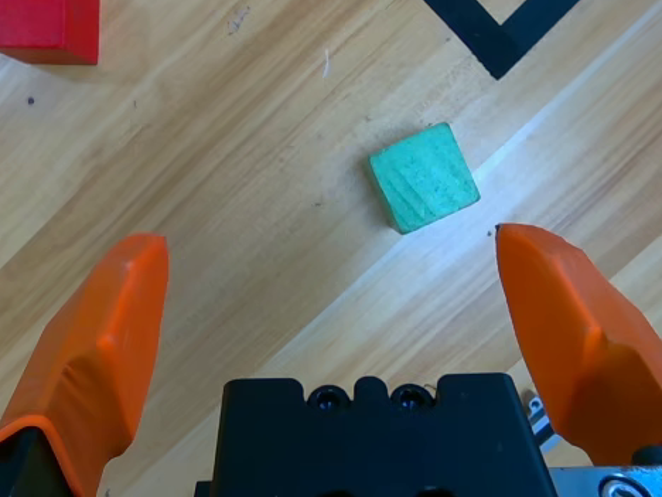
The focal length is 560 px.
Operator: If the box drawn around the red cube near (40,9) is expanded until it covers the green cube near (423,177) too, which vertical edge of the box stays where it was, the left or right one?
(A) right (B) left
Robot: (B) left
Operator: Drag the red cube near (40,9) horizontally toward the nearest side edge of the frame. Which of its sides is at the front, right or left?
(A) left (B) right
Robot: (A) left
